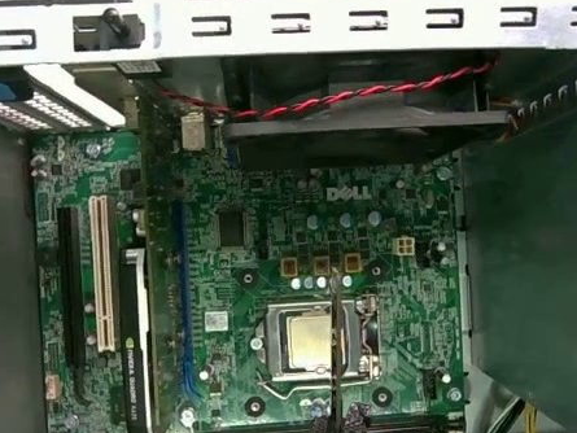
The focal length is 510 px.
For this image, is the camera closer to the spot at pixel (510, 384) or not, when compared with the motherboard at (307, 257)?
Yes.
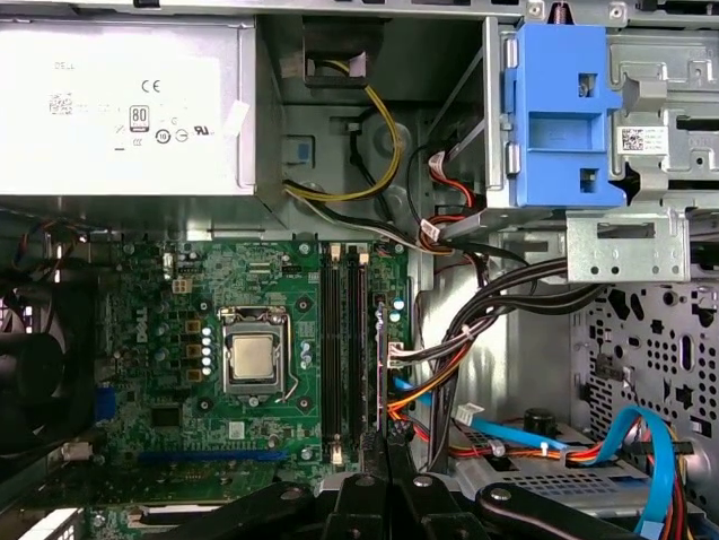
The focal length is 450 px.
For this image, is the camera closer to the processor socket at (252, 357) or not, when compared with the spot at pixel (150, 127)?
No.
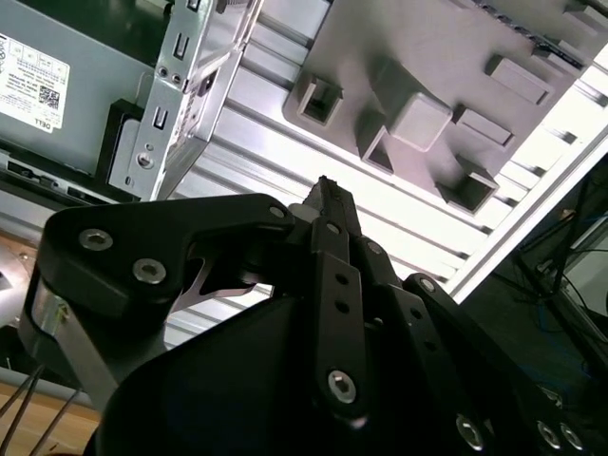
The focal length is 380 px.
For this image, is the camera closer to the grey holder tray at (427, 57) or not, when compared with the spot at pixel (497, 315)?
Yes.
